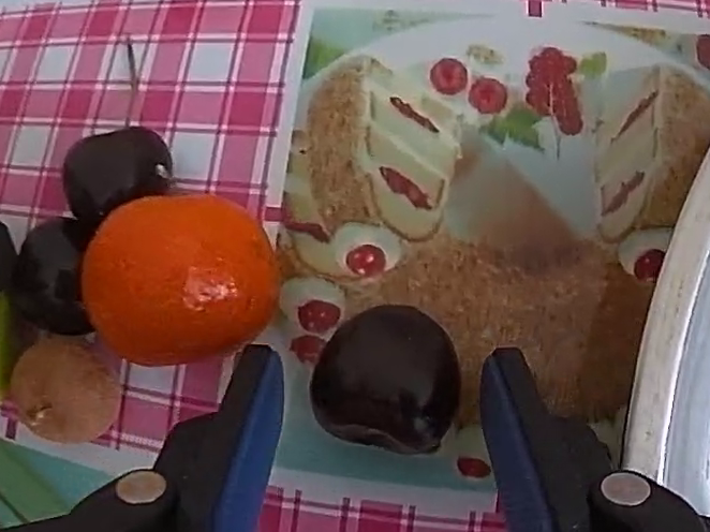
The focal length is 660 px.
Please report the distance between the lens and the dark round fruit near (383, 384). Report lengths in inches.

approx. 5 inches

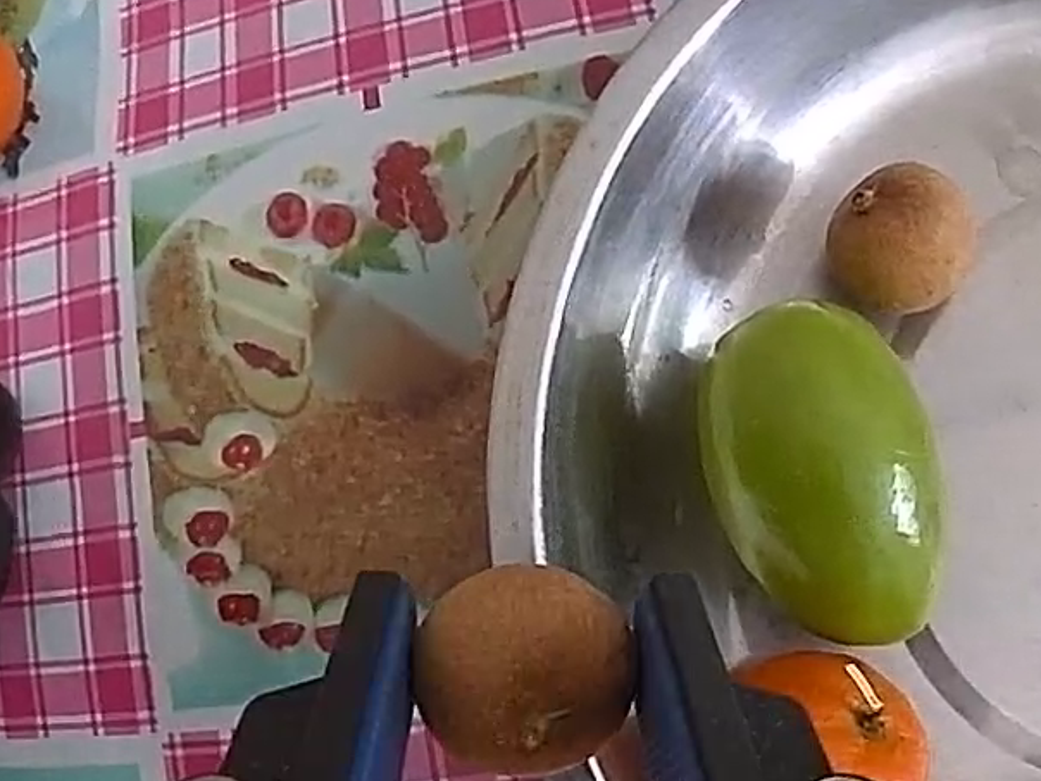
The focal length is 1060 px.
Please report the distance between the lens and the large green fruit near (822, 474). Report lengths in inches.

approx. 6 inches

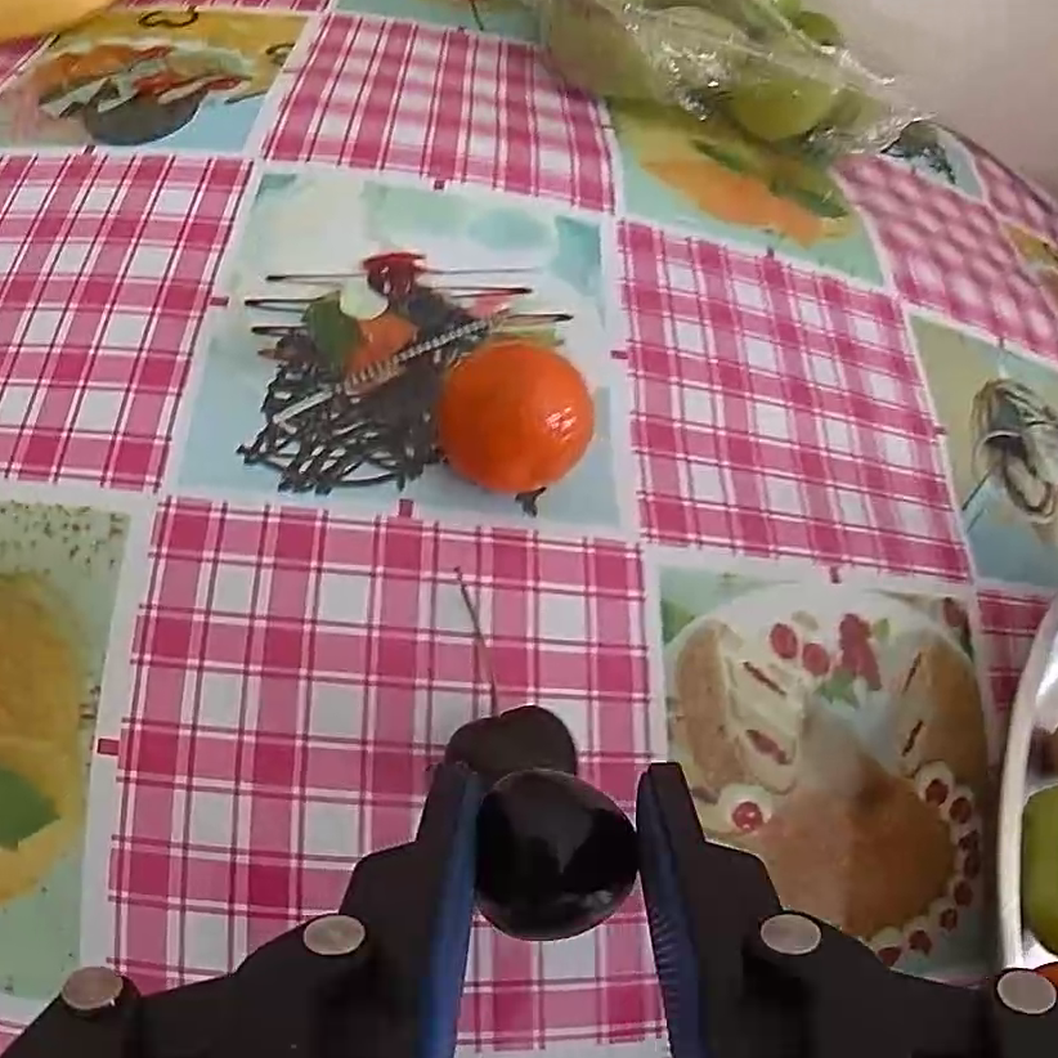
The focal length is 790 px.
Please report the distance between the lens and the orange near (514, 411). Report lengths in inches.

approx. 7 inches

